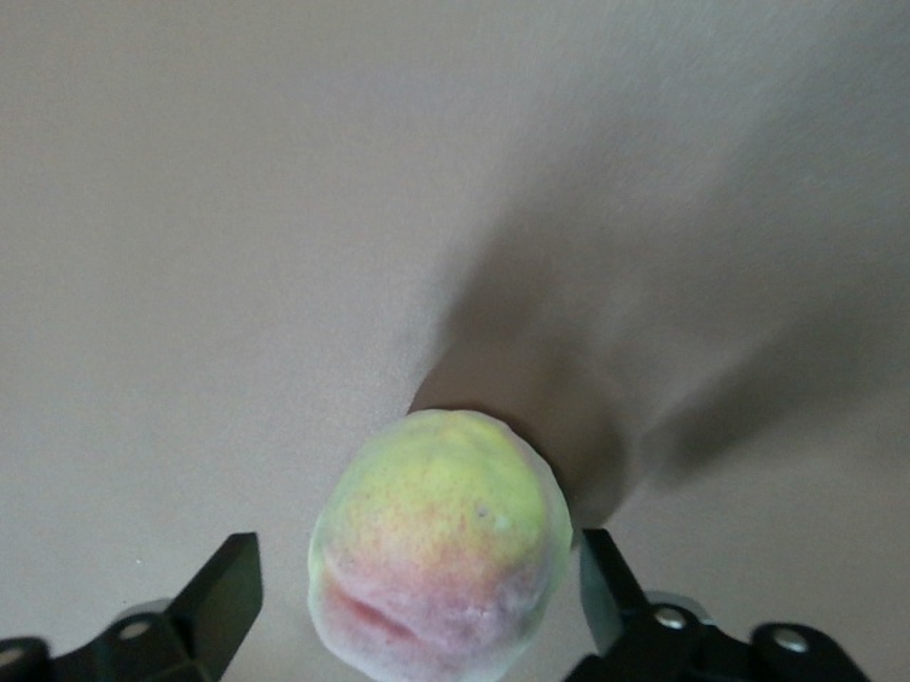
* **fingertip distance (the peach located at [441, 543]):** 3.8 cm
